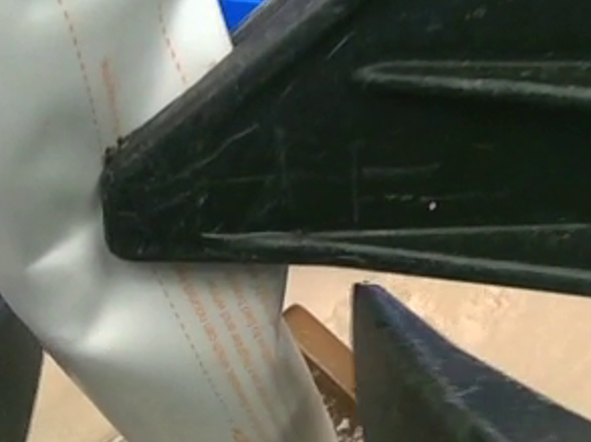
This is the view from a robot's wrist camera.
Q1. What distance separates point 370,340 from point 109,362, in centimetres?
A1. About 4.6cm, straight-line.

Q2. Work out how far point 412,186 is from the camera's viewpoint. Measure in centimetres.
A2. Approximately 9.8cm.

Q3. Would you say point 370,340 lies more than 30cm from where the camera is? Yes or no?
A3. no

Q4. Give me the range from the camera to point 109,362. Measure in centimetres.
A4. I'd estimate 10.8cm.

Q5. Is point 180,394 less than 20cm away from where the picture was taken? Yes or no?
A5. yes

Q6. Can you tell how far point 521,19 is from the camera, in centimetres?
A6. I'd say 8.9cm.

